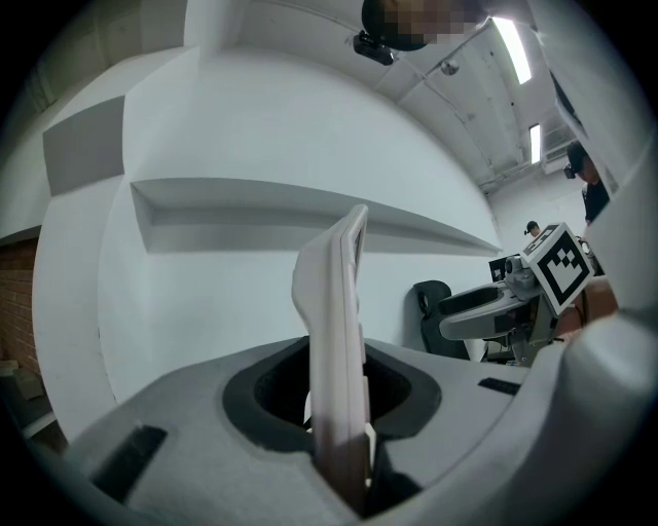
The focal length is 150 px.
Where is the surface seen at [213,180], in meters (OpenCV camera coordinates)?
(-0.297, -0.208, 0.320)

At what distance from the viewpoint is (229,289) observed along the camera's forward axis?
42.1 centimetres

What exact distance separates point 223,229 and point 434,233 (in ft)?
4.162

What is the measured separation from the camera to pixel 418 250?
902mm

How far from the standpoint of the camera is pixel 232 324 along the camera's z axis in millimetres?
401

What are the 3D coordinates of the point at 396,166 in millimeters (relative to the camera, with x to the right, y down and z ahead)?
(360, -502, 720)

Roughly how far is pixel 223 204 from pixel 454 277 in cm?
157.2

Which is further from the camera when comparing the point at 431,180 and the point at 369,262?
the point at 431,180

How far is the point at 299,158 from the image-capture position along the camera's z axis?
44.2cm

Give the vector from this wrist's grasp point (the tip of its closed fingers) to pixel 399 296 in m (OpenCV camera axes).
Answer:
(0.345, 0.126, 0.619)

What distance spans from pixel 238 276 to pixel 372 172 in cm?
65.3

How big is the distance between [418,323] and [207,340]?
0.948 metres

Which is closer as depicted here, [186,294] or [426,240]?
[186,294]

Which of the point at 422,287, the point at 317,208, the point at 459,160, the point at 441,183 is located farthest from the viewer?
the point at 459,160

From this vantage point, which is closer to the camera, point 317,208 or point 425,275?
point 317,208

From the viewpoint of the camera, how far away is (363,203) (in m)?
0.556

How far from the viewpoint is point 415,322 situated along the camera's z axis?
748 millimetres

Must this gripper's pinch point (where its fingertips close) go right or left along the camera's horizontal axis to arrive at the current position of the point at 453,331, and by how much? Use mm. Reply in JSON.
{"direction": "right", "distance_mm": 132}

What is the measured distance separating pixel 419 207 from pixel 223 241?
87.8 cm

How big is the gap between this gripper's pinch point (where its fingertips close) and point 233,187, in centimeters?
45.4

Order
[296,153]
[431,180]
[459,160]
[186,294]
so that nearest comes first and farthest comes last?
1. [186,294]
2. [296,153]
3. [431,180]
4. [459,160]

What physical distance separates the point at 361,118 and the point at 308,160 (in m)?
0.656

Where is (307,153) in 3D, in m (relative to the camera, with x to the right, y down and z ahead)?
(-0.070, -0.363, 0.464)

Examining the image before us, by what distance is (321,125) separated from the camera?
0.542 metres

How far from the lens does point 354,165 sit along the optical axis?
55.2 centimetres

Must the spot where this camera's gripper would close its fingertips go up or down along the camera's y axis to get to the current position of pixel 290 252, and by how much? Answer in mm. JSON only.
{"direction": "up", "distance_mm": 83}

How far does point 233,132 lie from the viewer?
0.360 metres
